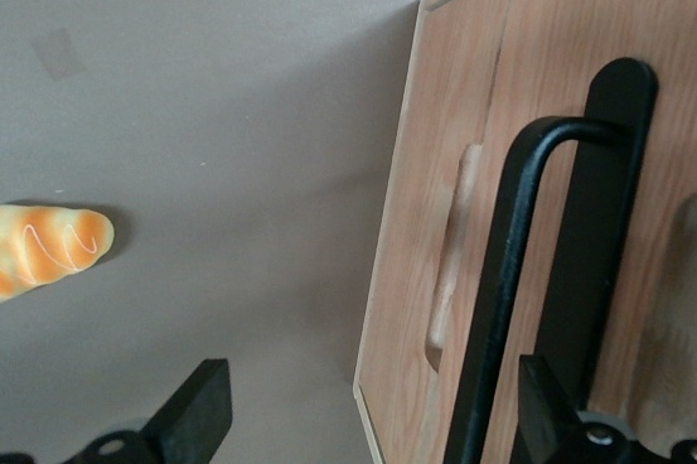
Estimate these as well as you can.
Question: Tell me which way, left or right, the TCP should go for the small orange-striped bread roll at pixel x=44, y=246.
Answer: Should be left.

Question: how much further forward from the jaw tips to the small orange-striped bread roll at pixel x=44, y=246
Answer: It's 15.2 cm.

